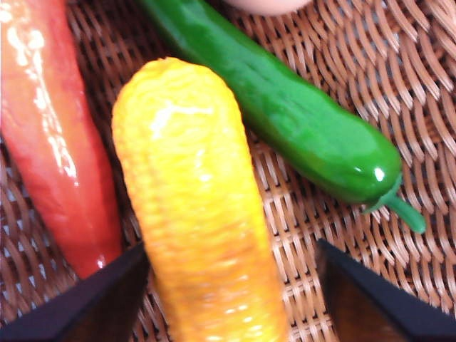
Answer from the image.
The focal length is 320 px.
If a bug swapped left and right in a detector, which object would it wrongly call the left one, the green pepper at <331, 146> or the corn?
=> The green pepper.
If this photo were flipped vertically, which side of the green pepper at <331, 146> would the corn appear on, left or right?
=> Left.
Swinging the camera to the left, is the basket at <380, 55> lost from view later or earlier than the middle of the current shot?
=> Earlier.
If you guide a person sharing the camera's view toward the basket at <380, 55> by clock directions, with 12 straight ahead, is it closer to 9 o'clock or 3 o'clock?
=> 3 o'clock.
